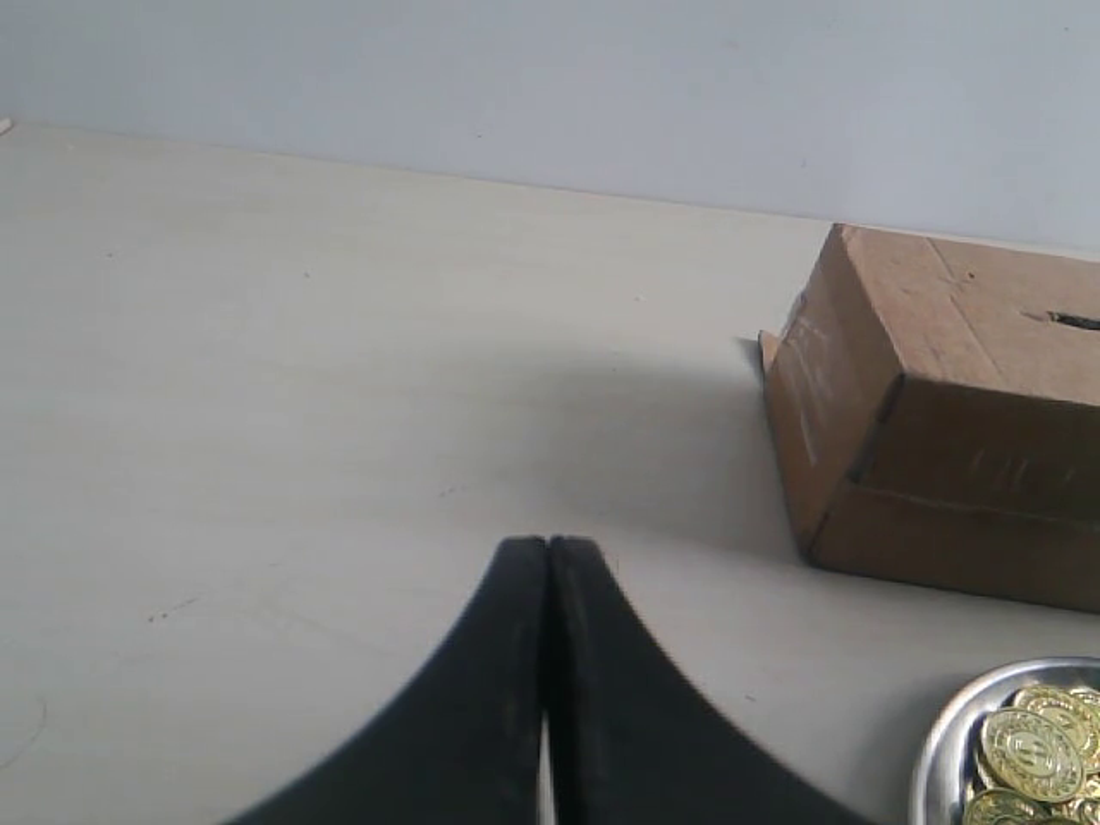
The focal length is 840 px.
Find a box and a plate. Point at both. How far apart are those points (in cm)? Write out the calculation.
Box: at (963, 432), depth ~ 31.9 cm
Plate: at (944, 745), depth ~ 29.3 cm
Difference across the image ~ 10.7 cm
Depth difference = 31.9 - 29.3 = 2.6 cm
Total distance = sqrt(difference across the image**2 + depth difference**2) = sqrt(10.7**2 + 2.6**2) = 11.0 cm
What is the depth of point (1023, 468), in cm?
32.6
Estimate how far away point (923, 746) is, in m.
0.292
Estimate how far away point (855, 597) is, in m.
0.359
